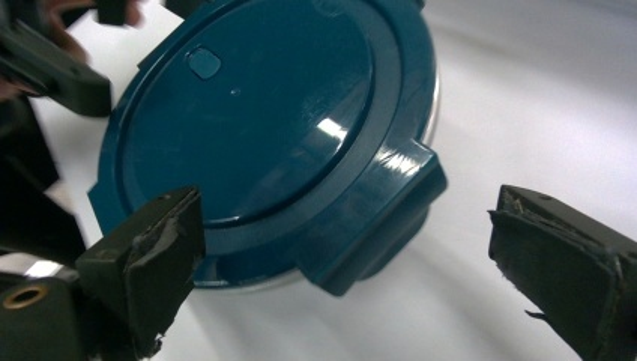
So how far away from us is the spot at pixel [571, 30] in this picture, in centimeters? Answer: Approximately 15.6 centimeters.
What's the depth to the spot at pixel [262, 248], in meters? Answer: 0.096 meters or so.
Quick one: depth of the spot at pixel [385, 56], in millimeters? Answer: Estimated at 105 millimeters.
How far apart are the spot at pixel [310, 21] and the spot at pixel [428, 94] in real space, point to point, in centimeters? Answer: Roughly 5.9 centimeters in a straight line.
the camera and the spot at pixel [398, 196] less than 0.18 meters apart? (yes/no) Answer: yes
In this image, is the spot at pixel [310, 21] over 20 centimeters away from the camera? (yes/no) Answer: no
